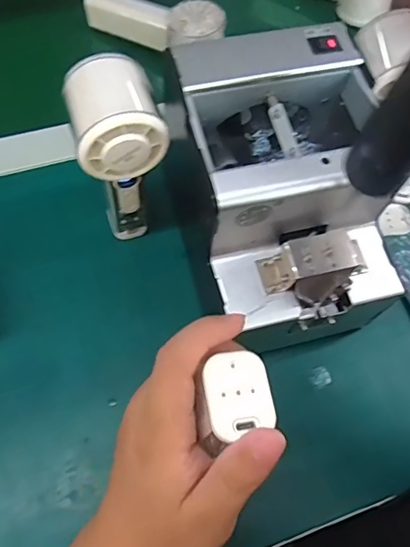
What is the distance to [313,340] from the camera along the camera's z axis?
1.422 ft

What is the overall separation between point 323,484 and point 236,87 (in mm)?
329

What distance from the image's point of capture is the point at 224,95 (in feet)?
1.023

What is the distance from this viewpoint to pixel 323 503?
42.2 centimetres

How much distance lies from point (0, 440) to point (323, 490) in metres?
0.266

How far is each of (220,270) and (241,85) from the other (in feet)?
0.388

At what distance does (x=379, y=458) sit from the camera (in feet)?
1.363

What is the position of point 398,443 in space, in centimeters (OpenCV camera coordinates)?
(15.9, 13.9, 40.9)

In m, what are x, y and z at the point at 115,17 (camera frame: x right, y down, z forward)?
(-0.089, -0.254, 0.487)

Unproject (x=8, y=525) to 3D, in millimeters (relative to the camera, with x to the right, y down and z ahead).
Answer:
(-136, 175, 342)

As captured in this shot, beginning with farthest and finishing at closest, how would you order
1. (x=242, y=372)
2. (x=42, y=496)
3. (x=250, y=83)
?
(x=42, y=496)
(x=250, y=83)
(x=242, y=372)

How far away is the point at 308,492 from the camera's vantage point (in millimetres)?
425

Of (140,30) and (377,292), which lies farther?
(140,30)

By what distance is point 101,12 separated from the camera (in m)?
0.489

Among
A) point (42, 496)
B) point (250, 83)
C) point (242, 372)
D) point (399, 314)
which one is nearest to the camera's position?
point (242, 372)

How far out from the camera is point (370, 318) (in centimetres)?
41.5

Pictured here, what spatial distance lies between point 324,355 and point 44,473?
0.244 meters

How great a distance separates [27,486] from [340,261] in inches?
10.57

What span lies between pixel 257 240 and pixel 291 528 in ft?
0.821

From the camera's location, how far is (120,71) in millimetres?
313

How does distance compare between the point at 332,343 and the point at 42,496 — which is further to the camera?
the point at 332,343

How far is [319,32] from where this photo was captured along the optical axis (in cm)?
32.4

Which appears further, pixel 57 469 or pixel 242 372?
pixel 57 469
